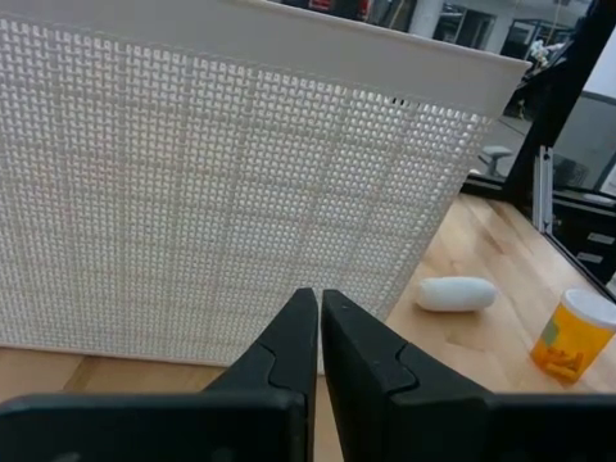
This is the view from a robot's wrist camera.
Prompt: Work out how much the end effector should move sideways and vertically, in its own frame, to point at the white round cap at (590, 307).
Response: 9.2 in right, 4.3 in down

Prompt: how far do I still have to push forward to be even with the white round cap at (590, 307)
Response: approximately 7.5 in

